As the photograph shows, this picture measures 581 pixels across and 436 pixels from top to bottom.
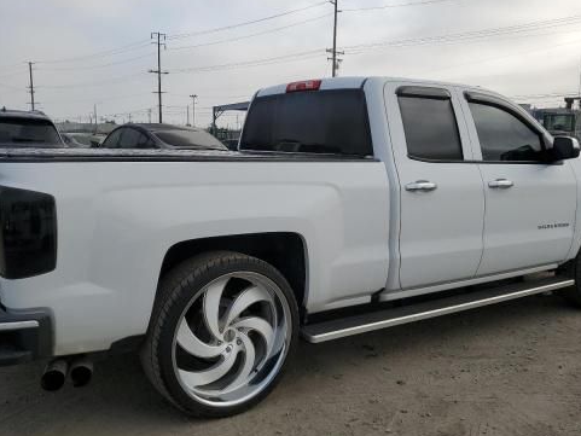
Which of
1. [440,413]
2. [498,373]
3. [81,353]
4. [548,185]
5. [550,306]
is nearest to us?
[81,353]

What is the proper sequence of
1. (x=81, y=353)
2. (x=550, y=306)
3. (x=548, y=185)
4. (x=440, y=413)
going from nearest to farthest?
1. (x=81, y=353)
2. (x=440, y=413)
3. (x=548, y=185)
4. (x=550, y=306)

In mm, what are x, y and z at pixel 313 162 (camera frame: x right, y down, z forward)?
(126, -305, 3352)

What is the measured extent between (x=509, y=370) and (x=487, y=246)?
2.78ft

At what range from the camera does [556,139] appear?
15.5 feet

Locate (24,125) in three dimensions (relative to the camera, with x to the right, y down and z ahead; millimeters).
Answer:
(-3935, -1376, 9026)

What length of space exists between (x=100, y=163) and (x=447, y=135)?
2.45m

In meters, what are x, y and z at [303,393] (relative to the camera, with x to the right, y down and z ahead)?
(0.08, 1.04, 3.58)

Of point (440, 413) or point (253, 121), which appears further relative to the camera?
point (253, 121)

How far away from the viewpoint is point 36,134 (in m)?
9.10

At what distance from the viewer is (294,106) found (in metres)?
4.59

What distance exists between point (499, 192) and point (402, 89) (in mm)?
1029

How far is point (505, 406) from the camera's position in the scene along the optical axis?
11.3 feet

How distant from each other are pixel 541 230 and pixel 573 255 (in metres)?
0.60

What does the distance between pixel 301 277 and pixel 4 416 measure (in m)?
1.78

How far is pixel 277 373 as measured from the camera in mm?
3364

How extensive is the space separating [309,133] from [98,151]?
1637mm

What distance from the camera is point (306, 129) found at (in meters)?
4.44

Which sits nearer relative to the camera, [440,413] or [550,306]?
[440,413]

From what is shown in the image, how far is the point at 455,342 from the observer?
4.51 m

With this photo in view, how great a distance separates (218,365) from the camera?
3.23 metres

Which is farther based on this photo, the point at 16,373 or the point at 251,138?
the point at 251,138

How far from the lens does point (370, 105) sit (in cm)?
391
